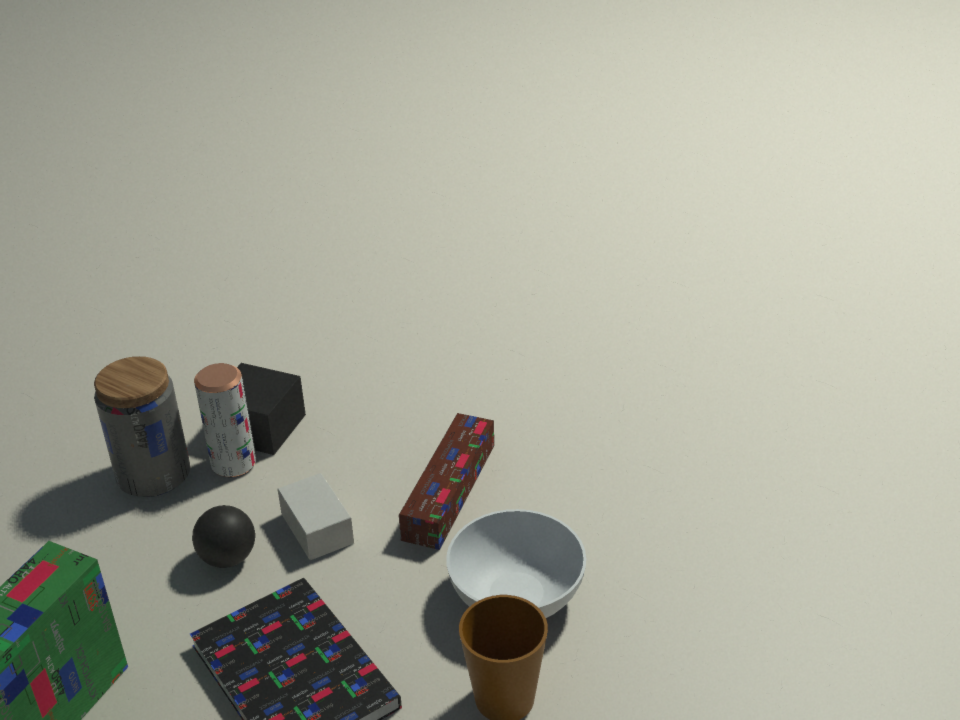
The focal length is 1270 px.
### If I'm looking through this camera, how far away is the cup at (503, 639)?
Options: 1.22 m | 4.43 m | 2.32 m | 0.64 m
1.22 m

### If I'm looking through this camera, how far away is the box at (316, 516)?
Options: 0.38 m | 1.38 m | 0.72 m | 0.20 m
1.38 m

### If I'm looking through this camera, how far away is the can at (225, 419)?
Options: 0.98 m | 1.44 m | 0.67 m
1.44 m

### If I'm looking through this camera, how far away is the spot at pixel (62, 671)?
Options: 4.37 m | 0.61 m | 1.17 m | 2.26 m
1.17 m

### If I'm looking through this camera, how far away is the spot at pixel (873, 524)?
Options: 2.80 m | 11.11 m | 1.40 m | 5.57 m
1.40 m

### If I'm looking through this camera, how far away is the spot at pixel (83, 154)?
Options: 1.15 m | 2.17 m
2.17 m

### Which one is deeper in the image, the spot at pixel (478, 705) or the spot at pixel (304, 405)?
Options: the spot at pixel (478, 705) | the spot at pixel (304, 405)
the spot at pixel (304, 405)

